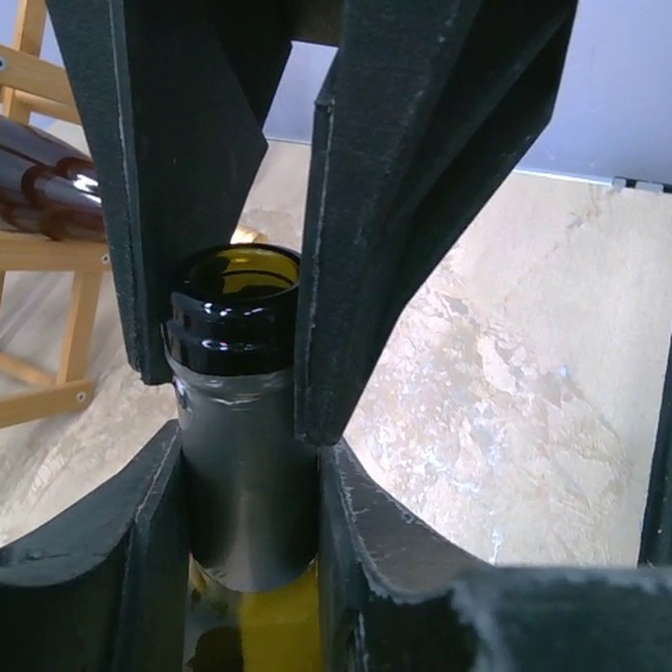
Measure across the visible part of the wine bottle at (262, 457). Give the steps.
Actual size ≈ 2.4 cm
Edges: (185, 463), (315, 454)
Apparent size = √((315 − 185)² + (463 − 454)²) = 130 px
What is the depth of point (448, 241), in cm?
10.5
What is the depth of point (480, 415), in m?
0.397
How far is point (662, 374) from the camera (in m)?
0.393
